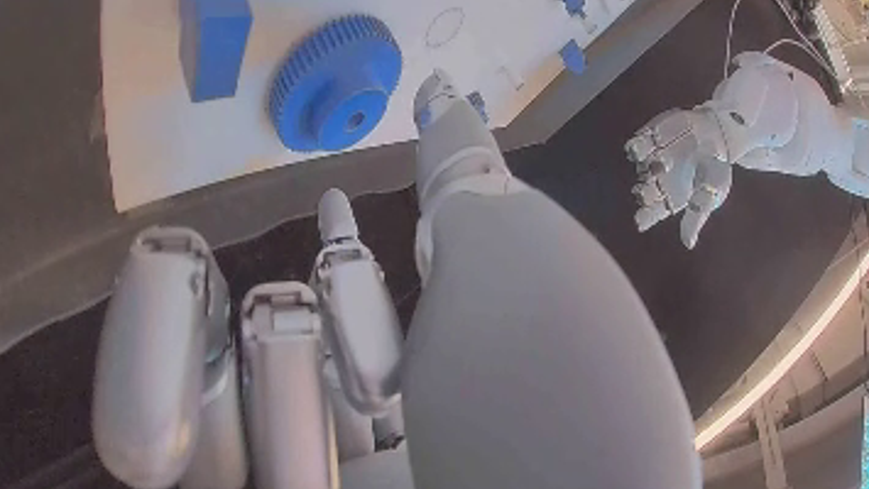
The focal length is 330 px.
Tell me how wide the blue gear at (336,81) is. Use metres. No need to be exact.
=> Close to 0.06 m.
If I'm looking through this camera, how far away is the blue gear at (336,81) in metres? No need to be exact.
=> It's 0.12 m away.
